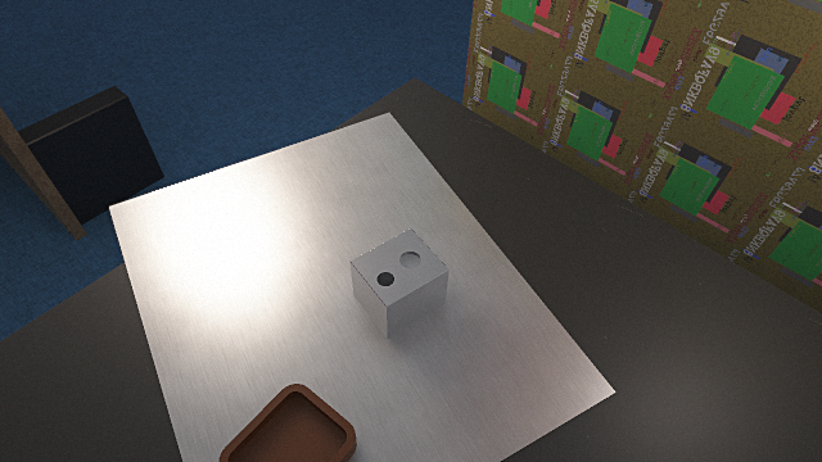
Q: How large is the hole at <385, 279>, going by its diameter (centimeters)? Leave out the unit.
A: 2
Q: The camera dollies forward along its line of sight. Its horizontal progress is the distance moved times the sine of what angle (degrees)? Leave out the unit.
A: 39
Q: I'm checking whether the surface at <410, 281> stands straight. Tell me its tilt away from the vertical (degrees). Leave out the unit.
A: 90
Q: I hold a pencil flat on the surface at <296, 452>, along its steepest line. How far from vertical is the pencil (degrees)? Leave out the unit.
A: 90
